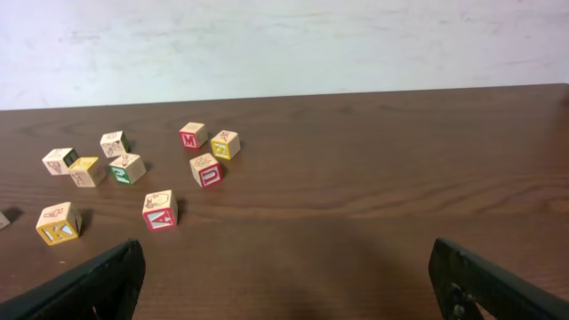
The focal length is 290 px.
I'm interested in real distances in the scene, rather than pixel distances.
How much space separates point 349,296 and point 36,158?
0.521 metres

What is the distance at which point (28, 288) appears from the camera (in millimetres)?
273

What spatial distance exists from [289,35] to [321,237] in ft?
1.276

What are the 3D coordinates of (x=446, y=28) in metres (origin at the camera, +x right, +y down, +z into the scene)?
(0.299, -0.237, 0.518)

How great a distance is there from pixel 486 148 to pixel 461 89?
22.0 cm

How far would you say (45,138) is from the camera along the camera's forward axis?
52.1 cm

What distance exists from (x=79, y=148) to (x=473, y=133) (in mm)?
635

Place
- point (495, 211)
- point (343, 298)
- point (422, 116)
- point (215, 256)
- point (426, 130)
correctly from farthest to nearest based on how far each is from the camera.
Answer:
point (422, 116)
point (426, 130)
point (495, 211)
point (215, 256)
point (343, 298)

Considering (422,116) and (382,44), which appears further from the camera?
(382,44)

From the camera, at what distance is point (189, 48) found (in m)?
0.550

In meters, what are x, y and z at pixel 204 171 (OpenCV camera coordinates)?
(-0.098, 0.016, 0.368)

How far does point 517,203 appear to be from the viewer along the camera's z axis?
0.319 metres

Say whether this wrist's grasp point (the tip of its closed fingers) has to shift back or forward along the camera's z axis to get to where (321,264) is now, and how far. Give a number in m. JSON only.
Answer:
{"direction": "forward", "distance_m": 0.179}

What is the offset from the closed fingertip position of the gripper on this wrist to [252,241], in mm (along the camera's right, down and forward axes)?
(-30, 51, 206)

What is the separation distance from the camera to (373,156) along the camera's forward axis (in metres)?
0.407

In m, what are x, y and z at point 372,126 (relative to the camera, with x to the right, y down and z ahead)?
(0.151, -0.053, 0.478)

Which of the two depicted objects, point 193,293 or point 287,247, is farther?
point 287,247

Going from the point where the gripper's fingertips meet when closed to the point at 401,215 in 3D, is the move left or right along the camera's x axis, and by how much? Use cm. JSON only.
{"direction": "right", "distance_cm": 13.1}

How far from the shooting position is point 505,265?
257mm

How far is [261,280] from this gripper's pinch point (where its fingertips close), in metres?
0.186

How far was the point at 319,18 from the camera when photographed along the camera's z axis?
515mm

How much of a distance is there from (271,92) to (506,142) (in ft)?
1.342

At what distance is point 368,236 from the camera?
0.296 meters

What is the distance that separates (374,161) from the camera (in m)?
0.399

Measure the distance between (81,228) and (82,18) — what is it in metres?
0.414

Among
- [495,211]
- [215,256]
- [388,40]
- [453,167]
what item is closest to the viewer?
[215,256]

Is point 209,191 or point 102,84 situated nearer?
point 209,191
